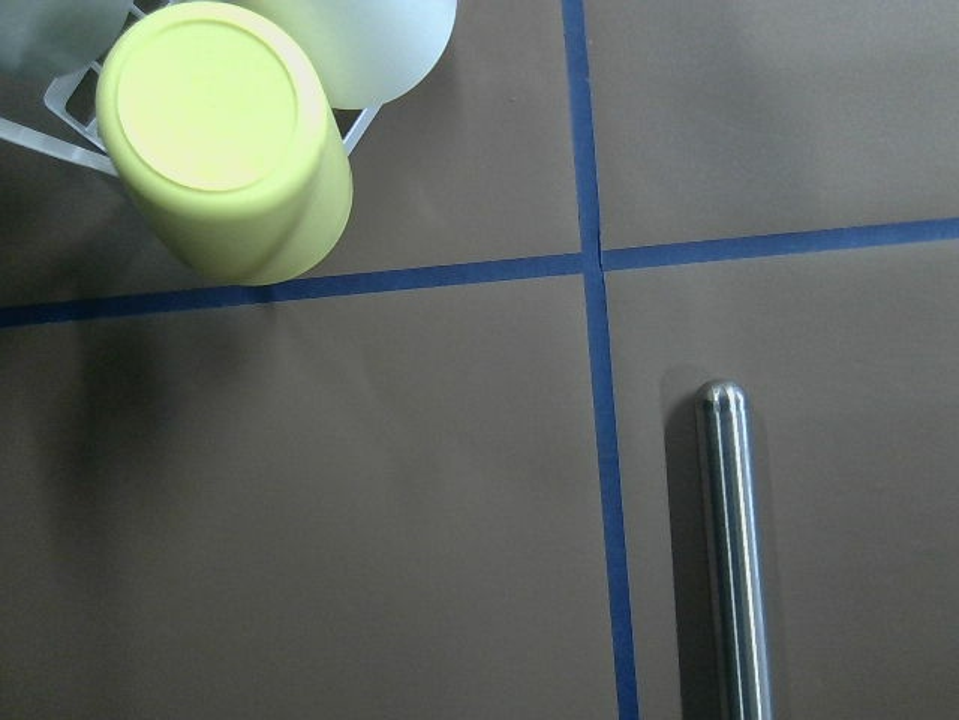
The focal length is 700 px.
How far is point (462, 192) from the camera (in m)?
0.329
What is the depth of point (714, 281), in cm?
32.6
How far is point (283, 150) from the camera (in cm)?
18.1
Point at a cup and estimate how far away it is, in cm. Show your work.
Pixel: (215, 116)
Endpoints: (129, 191), (323, 94)
Apparent size = √((323 - 129)² + (191 - 94)²) = 217 px
Real size ≈ 5.6 cm
Distance = focal length × real size / apparent size = 700 × 5.6 / 217 = 18.1 cm
